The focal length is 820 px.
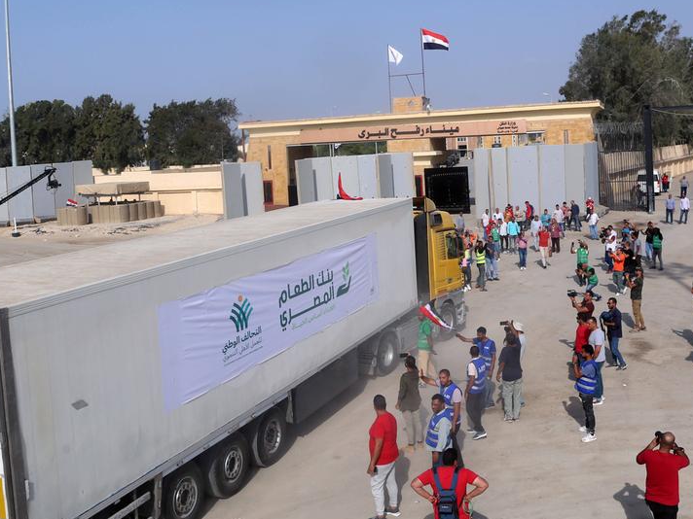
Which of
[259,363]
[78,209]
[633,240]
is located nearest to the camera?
[259,363]

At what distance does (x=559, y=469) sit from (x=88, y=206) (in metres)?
38.7

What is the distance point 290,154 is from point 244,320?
4009cm

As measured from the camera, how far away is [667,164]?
62845 mm

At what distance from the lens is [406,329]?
52.7ft

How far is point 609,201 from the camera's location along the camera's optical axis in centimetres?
3940

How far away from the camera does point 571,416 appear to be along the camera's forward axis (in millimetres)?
12560

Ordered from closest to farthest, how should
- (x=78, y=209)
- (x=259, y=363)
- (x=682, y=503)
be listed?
1. (x=682, y=503)
2. (x=259, y=363)
3. (x=78, y=209)

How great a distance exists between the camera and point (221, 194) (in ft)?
152

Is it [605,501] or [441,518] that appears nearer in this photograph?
[441,518]

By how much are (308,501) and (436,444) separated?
6.74ft

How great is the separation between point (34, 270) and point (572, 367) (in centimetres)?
961

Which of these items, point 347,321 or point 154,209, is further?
point 154,209

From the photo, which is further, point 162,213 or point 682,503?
point 162,213

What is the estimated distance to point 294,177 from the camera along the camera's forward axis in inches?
1963

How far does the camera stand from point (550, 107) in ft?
138

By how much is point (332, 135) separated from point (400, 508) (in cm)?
3592

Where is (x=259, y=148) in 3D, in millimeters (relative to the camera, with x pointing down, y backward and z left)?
(-6942, -51111, 5417)

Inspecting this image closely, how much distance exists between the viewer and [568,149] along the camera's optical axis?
35538 mm

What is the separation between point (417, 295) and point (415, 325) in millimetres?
595

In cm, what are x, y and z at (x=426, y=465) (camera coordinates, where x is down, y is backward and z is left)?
(279, -1102, -109)

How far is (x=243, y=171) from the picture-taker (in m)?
31.0

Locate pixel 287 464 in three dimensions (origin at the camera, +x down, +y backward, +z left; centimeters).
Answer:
(291, -1161, 83)
